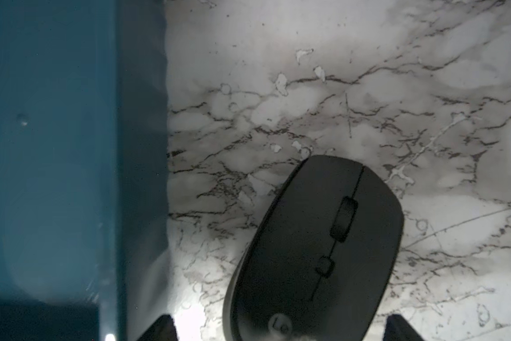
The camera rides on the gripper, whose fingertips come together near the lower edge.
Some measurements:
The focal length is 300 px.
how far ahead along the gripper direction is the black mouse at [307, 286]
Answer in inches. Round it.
About 1 inch.

